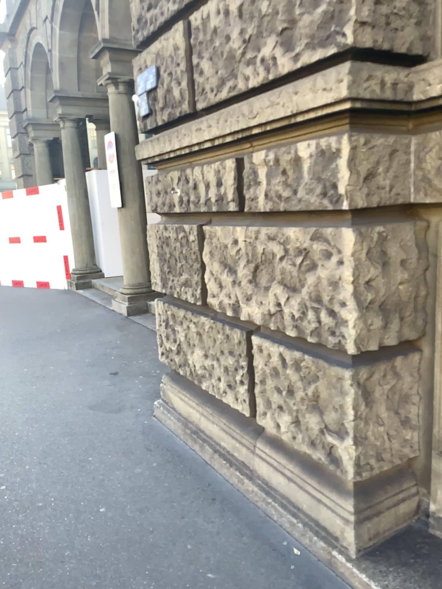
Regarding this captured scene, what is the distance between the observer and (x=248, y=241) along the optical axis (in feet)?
7.25

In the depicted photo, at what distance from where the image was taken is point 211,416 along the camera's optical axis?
2.82 meters

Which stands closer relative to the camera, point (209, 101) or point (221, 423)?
point (209, 101)

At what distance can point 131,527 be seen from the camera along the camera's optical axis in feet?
7.42

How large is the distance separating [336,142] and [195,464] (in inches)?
75.3

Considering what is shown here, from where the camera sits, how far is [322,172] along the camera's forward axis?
5.67 ft

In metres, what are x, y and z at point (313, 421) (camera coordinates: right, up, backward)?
(0.38, -0.54, -1.97)

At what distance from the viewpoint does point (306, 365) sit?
197 centimetres

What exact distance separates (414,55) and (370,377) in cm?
113

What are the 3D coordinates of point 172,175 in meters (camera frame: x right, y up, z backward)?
(-0.28, 0.66, -2.82)

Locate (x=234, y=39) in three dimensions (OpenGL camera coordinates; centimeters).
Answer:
(6, 108, -210)

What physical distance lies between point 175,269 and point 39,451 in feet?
4.77

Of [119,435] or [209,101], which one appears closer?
[209,101]

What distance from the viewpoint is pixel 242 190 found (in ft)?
7.18

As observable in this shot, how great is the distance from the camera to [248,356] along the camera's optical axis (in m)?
2.33

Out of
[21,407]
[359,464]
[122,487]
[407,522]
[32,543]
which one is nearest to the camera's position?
[359,464]

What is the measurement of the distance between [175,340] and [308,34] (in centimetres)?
196

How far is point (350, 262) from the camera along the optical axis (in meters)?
1.71

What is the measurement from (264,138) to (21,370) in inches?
144

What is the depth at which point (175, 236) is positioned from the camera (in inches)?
114

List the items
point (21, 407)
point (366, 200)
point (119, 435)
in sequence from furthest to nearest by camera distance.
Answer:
point (21, 407)
point (119, 435)
point (366, 200)

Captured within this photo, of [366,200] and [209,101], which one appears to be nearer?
[366,200]

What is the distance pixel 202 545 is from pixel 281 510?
0.38 m
